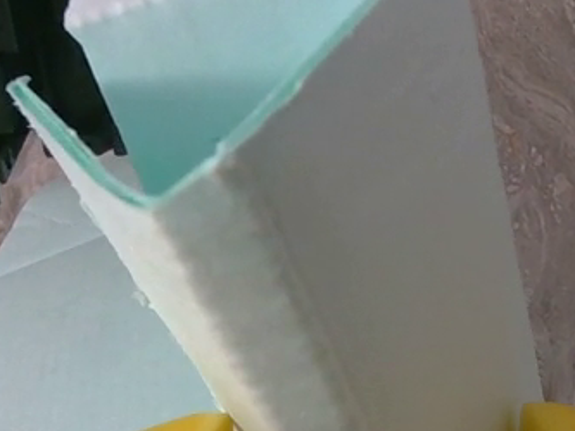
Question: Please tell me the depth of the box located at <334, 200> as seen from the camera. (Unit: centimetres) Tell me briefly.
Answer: The distance between the lens and the box located at <334, 200> is 5.4 cm.

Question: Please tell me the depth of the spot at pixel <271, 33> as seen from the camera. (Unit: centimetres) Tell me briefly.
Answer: The distance between the lens and the spot at pixel <271, 33> is 6.7 cm.

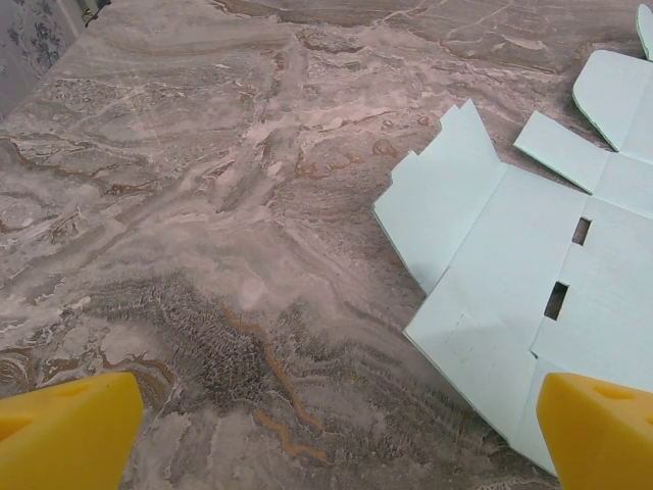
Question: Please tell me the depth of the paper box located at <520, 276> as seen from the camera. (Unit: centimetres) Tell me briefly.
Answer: The distance between the lens and the paper box located at <520, 276> is 17.2 cm.

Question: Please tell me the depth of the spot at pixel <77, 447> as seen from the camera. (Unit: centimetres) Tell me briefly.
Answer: The distance between the lens and the spot at pixel <77, 447> is 7.3 cm.

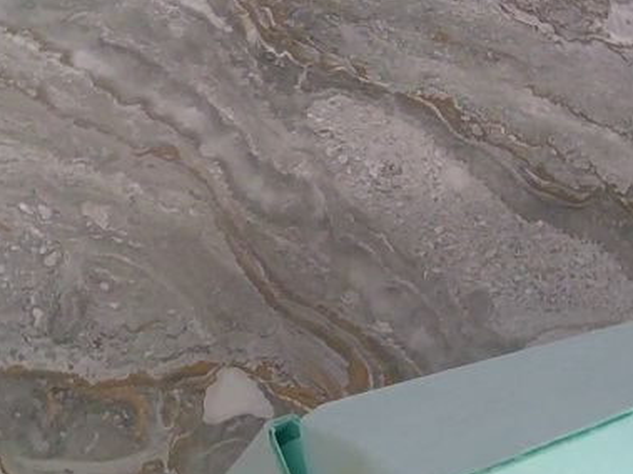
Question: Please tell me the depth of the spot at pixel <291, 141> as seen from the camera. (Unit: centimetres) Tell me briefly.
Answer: The distance between the lens and the spot at pixel <291, 141> is 25.4 cm.

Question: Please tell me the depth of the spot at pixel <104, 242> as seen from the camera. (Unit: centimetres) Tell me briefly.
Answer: The distance between the lens and the spot at pixel <104, 242> is 21.6 cm.

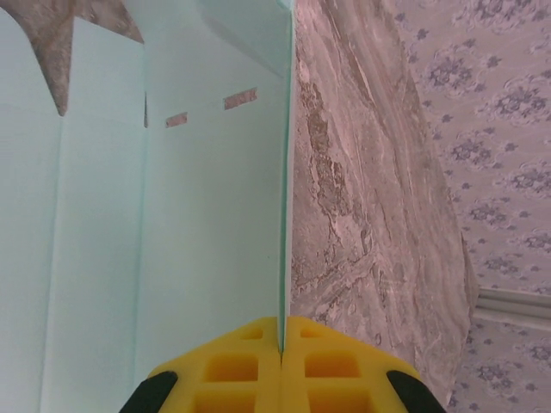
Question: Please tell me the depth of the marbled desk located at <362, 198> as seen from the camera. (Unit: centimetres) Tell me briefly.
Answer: The distance between the lens and the marbled desk located at <362, 198> is 32.8 cm.

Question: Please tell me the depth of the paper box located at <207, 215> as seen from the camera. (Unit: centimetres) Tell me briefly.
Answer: The distance between the lens and the paper box located at <207, 215> is 16.2 cm.

